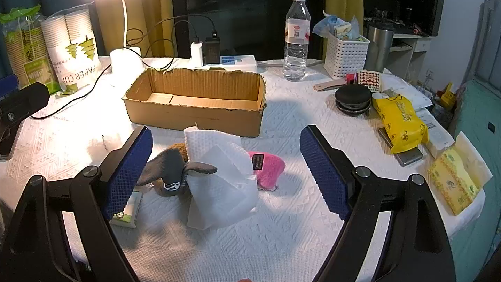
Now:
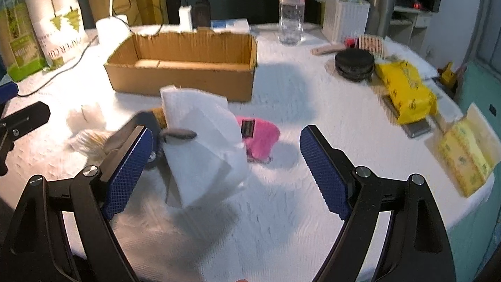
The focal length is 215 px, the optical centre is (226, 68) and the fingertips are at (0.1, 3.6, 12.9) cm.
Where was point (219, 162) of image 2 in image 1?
[234, 192]
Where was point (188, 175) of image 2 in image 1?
[208, 202]
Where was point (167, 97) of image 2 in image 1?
[189, 136]
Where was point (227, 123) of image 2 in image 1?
[242, 159]
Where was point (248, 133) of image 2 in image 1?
[257, 166]
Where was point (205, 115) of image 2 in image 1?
[223, 152]
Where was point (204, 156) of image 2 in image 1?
[222, 187]
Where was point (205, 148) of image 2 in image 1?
[223, 180]
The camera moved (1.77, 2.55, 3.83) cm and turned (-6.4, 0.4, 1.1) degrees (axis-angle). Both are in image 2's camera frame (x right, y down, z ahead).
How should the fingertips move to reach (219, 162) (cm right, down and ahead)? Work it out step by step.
In image 1: (234, 192)
Lens distortion: too large to triangulate
Estimated depth ≈ 19.3 cm
Right of the camera ≈ -0.7 cm
Down from the camera ≈ 9.1 cm
Offset = (right, down, depth) − fingertips = (-0.7, 9.1, 19.3) − (0.1, 3.6, 12.9) = (-0.8, 5.5, 6.4) cm
Between the fingers? no
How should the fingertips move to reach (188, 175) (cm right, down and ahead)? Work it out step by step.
In image 1: (208, 202)
Lens distortion: too large to triangulate
Estimated depth ≈ 18.5 cm
Right of the camera ≈ -3.7 cm
Down from the camera ≈ 10.2 cm
Offset = (right, down, depth) − fingertips = (-3.7, 10.2, 18.5) − (0.1, 3.6, 12.9) = (-3.8, 6.6, 5.6) cm
Between the fingers? no
